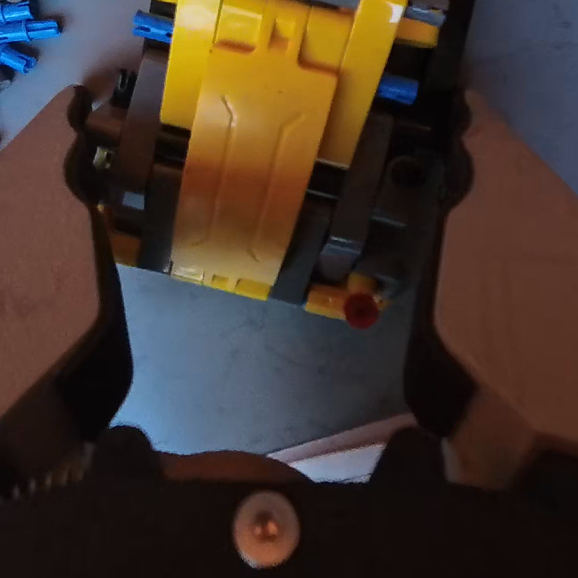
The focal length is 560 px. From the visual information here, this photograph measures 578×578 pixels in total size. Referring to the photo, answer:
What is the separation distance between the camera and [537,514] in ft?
0.195

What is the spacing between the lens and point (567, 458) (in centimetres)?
6.7

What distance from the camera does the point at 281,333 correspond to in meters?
0.161

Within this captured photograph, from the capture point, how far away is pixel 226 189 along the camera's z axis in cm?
11.1

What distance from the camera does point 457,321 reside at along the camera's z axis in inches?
3.06
